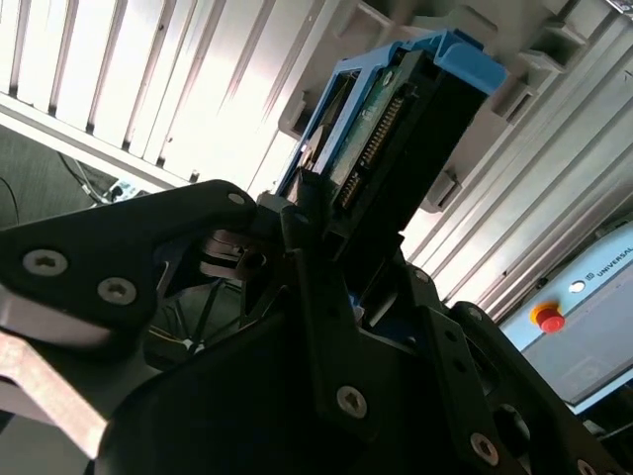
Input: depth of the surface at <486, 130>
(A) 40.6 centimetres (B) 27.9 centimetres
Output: A
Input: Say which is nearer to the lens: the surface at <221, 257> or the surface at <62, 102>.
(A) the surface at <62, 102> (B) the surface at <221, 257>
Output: B
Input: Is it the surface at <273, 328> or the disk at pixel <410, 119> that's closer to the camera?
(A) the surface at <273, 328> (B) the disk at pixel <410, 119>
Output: A
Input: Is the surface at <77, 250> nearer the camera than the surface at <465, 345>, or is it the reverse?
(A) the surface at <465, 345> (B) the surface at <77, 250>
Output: B
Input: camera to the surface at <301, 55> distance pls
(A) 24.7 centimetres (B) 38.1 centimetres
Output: B
